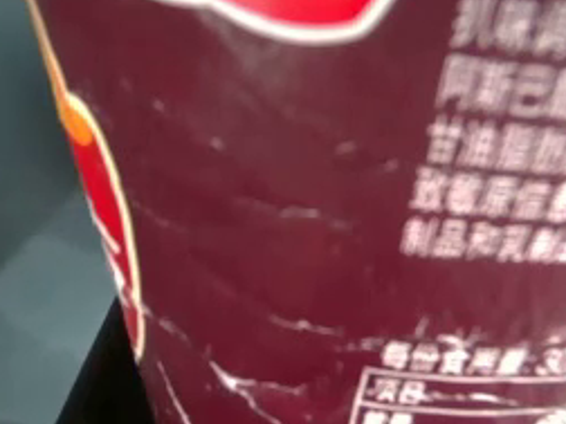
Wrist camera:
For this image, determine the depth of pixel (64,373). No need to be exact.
Close to 26 cm.
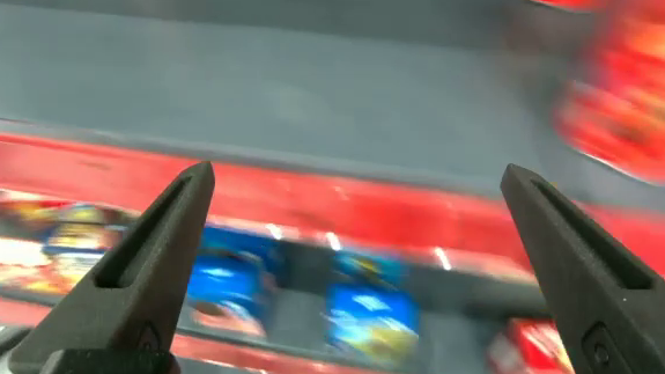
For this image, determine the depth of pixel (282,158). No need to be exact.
Close to 21 cm.
